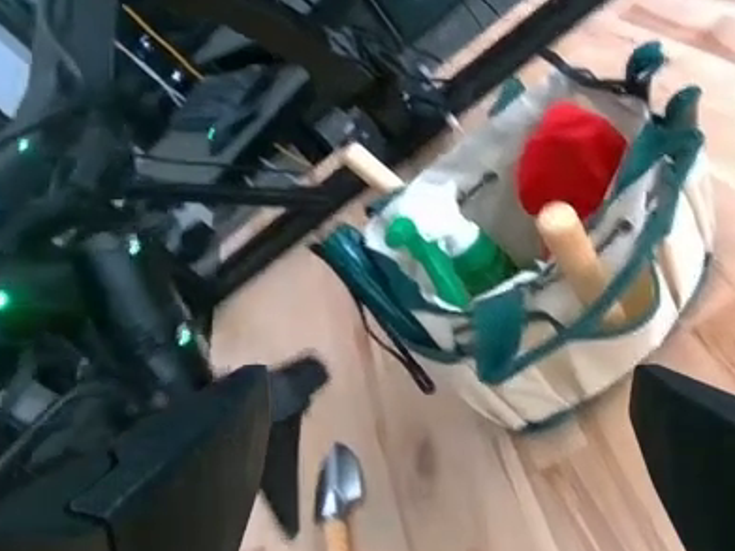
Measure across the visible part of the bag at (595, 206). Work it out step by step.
Real size ≈ 19.2 cm
Edges: (418, 354), (696, 123)
Apparent size = sqrt((696 - 418)^2 + (354 - 123)^2) = 361 px
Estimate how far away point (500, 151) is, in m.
0.41
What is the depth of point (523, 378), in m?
0.34
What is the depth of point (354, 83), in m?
0.70
